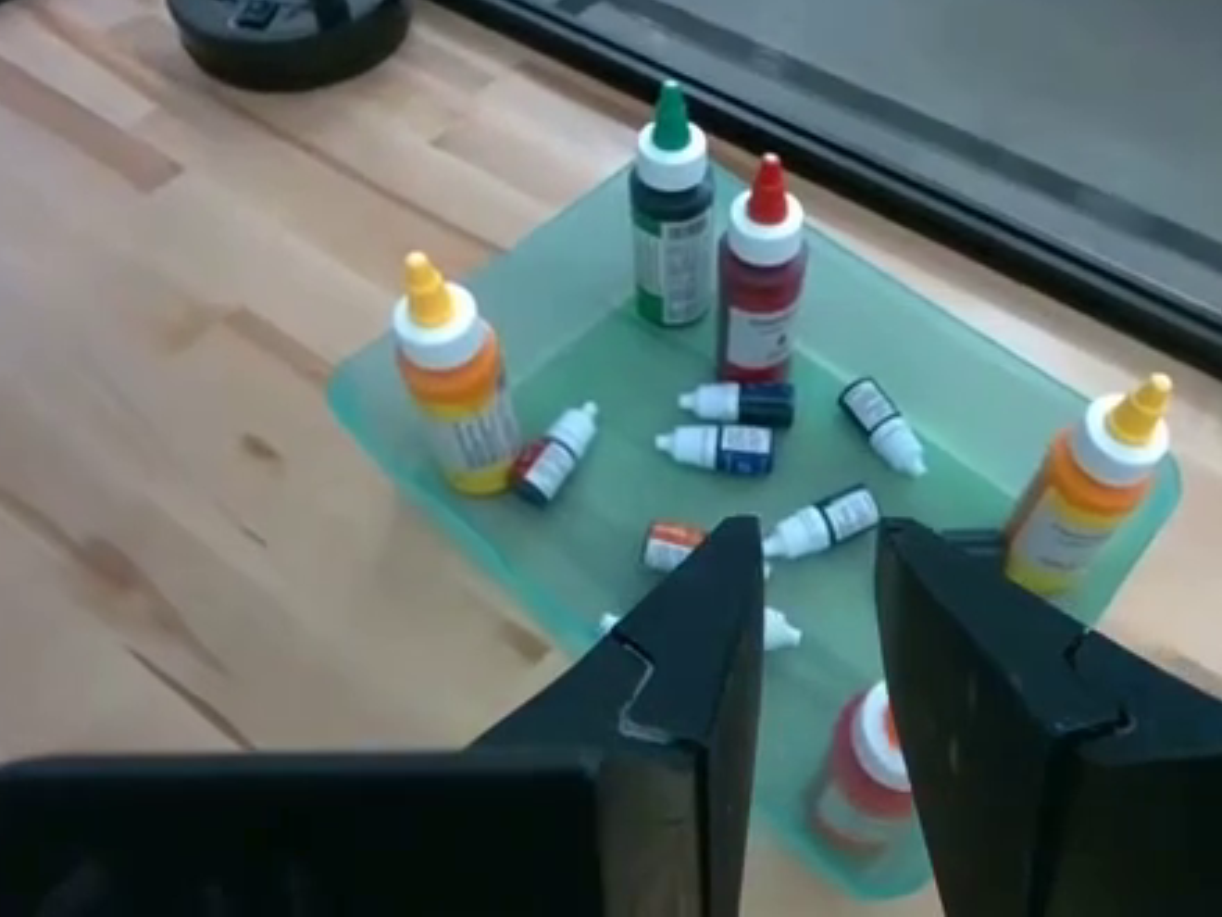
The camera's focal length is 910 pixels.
Suppose the wrist-camera picture is spun 180 degrees. Of the red bottle located at <765, 234> or the yellow bottle located at <1084, 490>, which ends up closer to the image's bottom?
the red bottle
Sweeping the gripper from the image's left edge toward its right edge, which object does it meet first, the red bottle located at <765, 234> or the yellow bottle located at <1084, 490>?
the red bottle
Someone faces the lens and wants the red bottle located at <765, 234>. Starting from the yellow bottle located at <1084, 490>, which way should they reach, their right or left?
right
